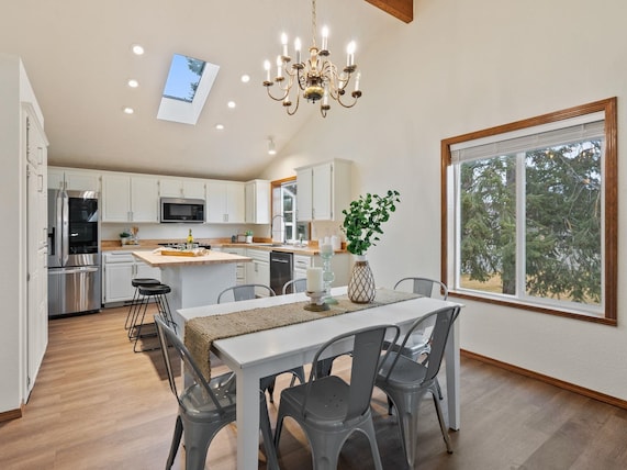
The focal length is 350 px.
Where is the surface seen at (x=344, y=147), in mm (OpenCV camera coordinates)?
(429, -1242, 5008)

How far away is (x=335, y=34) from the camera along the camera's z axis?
13.9 ft

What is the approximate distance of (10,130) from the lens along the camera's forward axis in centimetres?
216

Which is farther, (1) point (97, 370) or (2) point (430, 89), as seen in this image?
(2) point (430, 89)

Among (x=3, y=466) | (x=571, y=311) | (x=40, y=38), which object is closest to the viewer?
(x=3, y=466)

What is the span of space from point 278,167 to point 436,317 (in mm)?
5077

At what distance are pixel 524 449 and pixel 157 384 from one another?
8.28 feet

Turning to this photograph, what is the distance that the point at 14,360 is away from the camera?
2.18 metres

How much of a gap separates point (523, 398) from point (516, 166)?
76.9 inches

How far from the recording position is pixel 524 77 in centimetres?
309

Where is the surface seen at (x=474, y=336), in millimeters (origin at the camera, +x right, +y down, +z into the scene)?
(1554, 983, 3458)

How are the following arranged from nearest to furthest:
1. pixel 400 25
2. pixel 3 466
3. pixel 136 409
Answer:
1. pixel 3 466
2. pixel 136 409
3. pixel 400 25

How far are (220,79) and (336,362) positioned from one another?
374 centimetres

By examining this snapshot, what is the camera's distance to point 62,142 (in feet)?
16.0

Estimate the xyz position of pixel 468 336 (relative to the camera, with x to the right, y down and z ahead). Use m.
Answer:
(1.51, 1.00, 3.51)

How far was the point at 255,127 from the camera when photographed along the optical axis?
18.3ft

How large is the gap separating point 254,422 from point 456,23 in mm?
3985

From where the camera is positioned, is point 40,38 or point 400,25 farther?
point 400,25

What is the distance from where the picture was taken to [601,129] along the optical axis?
8.90ft

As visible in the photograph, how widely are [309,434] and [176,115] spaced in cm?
482

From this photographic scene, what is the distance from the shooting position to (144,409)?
236 cm

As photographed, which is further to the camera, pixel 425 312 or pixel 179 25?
pixel 179 25

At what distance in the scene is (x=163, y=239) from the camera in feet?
20.5
